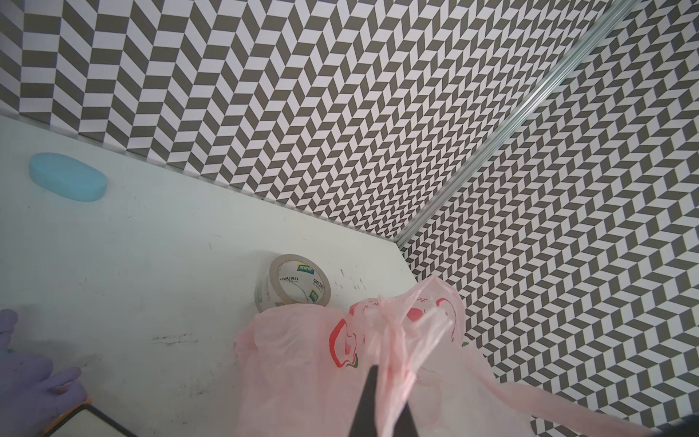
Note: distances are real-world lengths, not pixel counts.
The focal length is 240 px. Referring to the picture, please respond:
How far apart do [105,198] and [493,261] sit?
30.88 inches

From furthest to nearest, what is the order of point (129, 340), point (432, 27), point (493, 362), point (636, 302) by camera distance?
point (493, 362) > point (636, 302) > point (432, 27) > point (129, 340)

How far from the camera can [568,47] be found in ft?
1.948

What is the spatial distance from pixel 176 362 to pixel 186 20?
0.397m

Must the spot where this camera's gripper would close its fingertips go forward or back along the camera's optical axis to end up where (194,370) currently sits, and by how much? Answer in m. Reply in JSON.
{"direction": "forward", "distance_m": 0.164}

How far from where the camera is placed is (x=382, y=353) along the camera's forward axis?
94 millimetres

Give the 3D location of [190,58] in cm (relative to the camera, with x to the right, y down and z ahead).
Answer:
(-26.2, -23.9, 34.8)

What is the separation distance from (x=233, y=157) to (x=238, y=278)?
0.235m

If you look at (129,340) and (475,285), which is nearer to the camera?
(129,340)

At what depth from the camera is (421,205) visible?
809 millimetres

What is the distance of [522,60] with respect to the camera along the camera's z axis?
0.569 metres

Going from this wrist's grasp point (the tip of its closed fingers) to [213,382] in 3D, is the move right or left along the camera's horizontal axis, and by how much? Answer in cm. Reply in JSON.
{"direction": "left", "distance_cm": 17.4}

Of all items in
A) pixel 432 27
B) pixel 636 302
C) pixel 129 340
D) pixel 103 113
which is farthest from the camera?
pixel 636 302

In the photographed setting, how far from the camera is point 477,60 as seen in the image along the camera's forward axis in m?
0.524

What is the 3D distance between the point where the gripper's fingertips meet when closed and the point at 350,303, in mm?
415

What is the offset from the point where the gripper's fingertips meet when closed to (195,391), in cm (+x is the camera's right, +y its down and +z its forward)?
(-18.2, 9.5, 15.3)

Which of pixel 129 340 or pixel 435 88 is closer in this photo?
pixel 129 340

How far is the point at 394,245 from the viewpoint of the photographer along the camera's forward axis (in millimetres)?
832

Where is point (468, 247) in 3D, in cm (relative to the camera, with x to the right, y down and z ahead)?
(28.5, 2.8, 74.2)

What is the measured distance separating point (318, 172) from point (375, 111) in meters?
0.178

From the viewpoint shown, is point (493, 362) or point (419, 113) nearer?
point (419, 113)

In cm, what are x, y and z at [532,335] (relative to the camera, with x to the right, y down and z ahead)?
(39.4, 22.8, 61.5)

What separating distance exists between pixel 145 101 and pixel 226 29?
15.6 centimetres

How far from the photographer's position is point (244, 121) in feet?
1.415

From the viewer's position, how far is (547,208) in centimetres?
62.1

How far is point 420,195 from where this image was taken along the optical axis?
76.7 centimetres

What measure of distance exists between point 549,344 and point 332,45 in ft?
2.465
